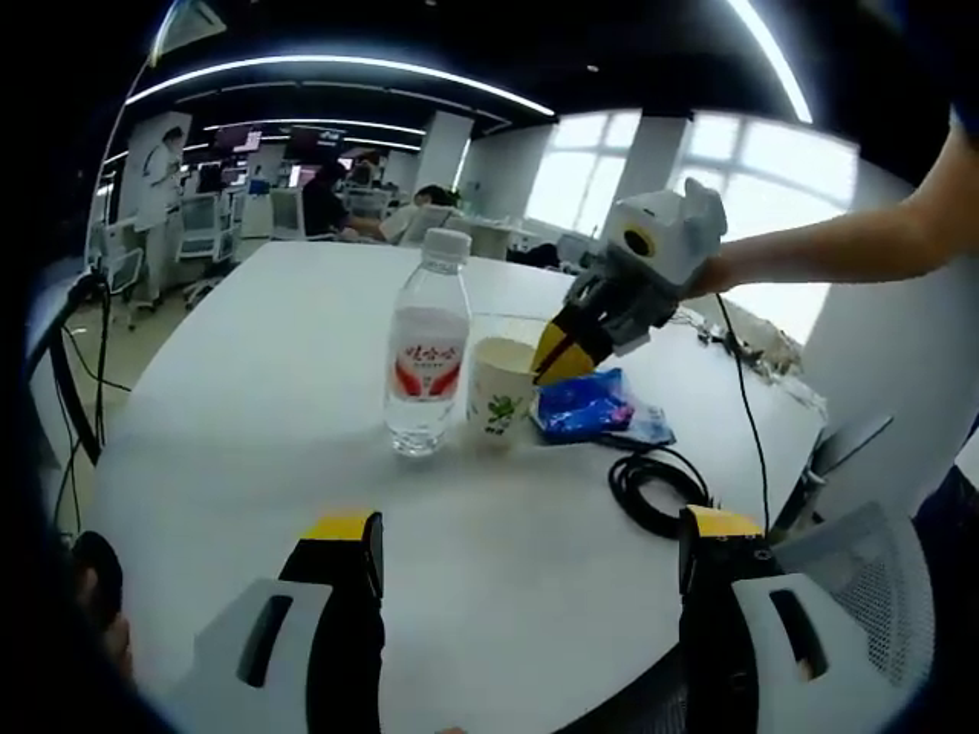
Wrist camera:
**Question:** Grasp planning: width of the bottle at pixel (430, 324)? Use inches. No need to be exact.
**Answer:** The bottle at pixel (430, 324): about 2 in.

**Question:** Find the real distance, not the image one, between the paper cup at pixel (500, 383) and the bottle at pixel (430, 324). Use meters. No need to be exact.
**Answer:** It comes to 0.08 m.

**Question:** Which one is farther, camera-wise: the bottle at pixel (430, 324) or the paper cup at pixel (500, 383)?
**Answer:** The more distant is the paper cup.

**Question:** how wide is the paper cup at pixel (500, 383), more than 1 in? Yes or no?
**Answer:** yes

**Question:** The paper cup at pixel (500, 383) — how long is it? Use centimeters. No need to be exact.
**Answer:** I'd guess 10 cm.

